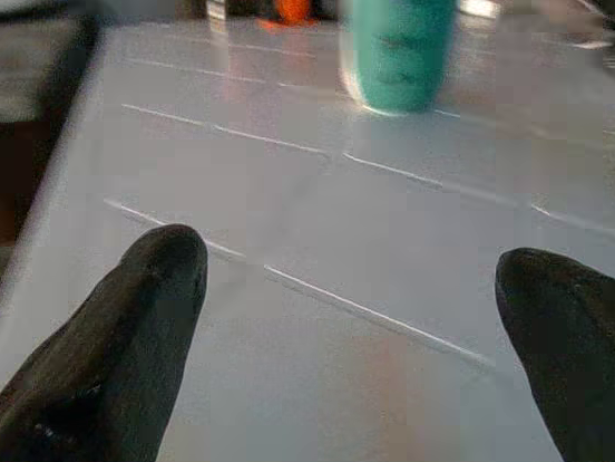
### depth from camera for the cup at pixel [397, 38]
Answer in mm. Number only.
290

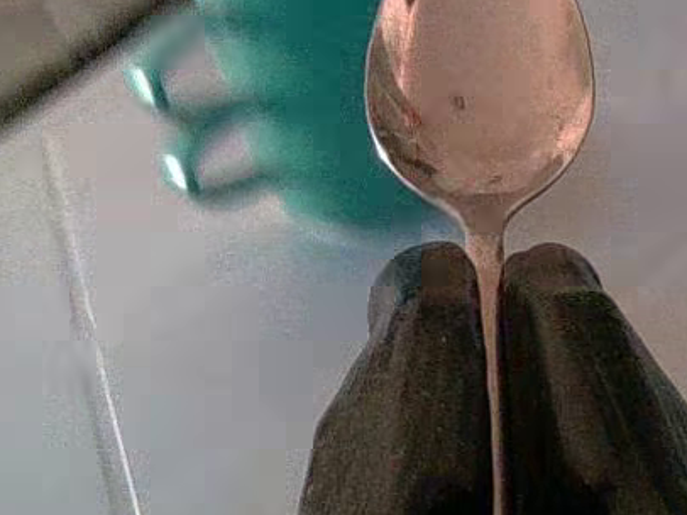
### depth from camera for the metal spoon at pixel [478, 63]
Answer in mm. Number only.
120

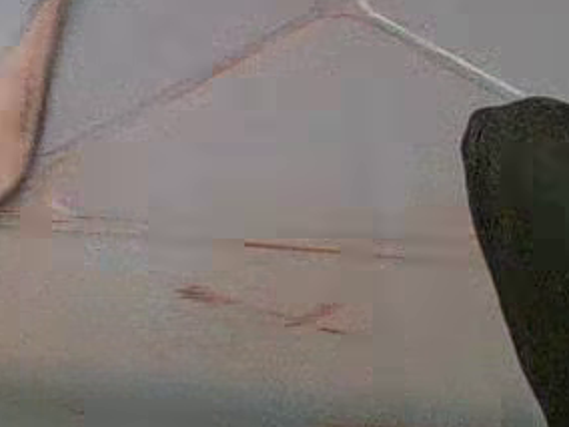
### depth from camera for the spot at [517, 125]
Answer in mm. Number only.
97

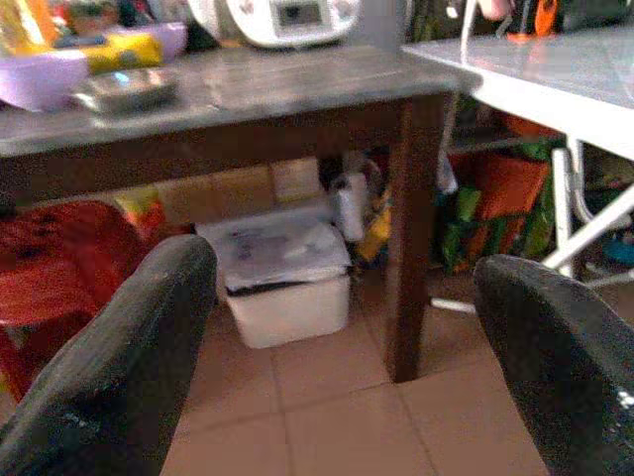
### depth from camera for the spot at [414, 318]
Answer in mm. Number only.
852

